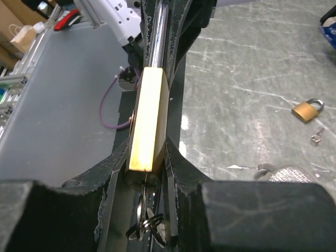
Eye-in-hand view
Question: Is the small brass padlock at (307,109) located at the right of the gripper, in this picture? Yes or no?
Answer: yes

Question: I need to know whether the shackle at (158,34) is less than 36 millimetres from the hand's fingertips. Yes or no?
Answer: no

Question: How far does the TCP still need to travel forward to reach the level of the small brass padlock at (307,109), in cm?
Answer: 21.1 centimetres

